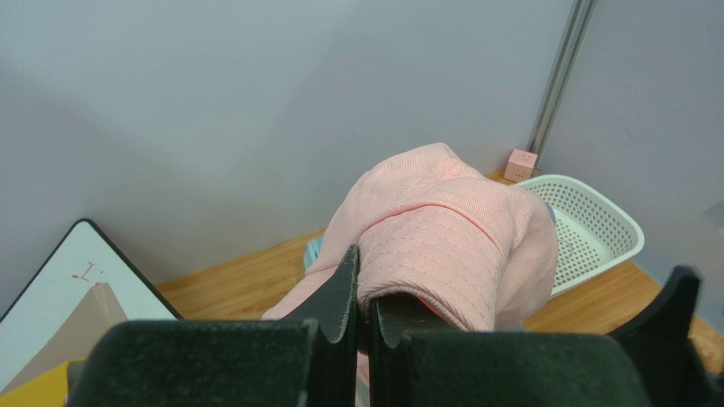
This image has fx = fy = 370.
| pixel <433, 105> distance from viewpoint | 29 in |
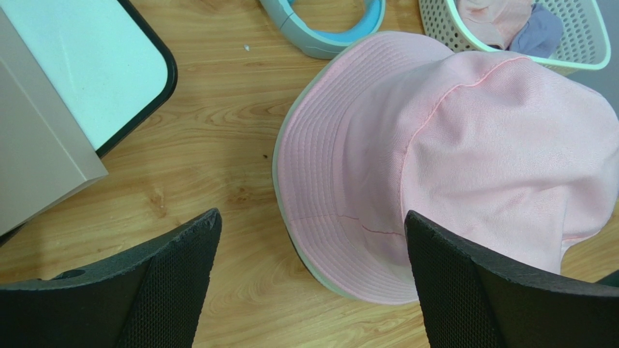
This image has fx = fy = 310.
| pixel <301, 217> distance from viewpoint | 9 in |
